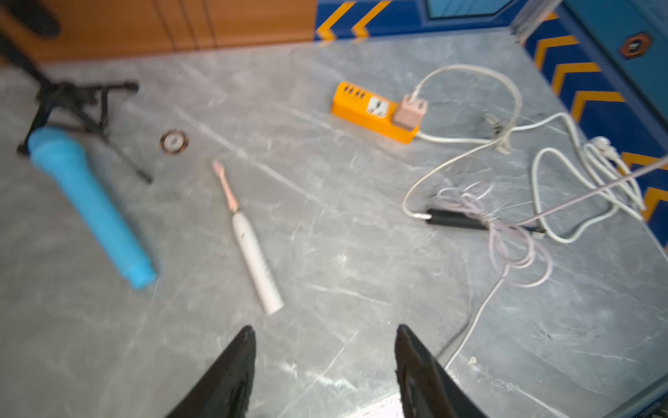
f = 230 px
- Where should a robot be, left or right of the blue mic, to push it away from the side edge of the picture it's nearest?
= left
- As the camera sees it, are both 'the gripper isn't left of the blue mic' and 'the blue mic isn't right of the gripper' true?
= yes
